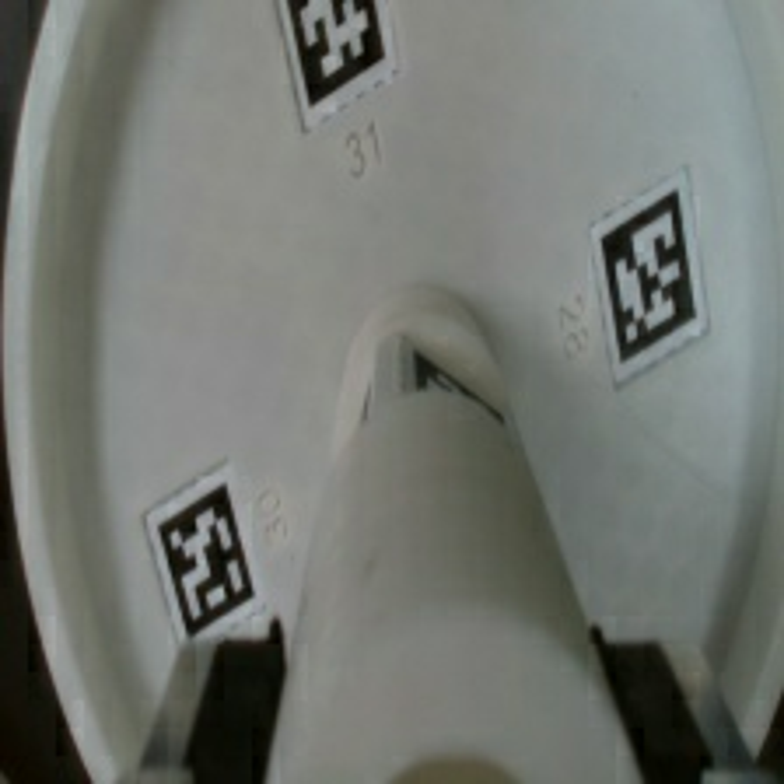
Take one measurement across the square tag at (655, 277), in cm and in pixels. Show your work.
Actual size ≈ 2.5 cm
Edges: (601, 285), (698, 271)
Size in pixels = √((698 - 601)² + (285 - 271)²) = 98 px
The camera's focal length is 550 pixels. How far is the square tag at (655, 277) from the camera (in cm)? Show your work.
Distance from the camera = focal length × actual size / size in pixels = 550 × 2.5 / 98 = 14.0 cm
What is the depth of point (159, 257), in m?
0.143
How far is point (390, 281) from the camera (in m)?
0.144
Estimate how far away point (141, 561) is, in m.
0.153
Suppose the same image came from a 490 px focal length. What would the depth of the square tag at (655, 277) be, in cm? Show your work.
Distance from the camera = focal length × actual size / size in pixels = 490 × 2.5 / 98 = 12.5 cm
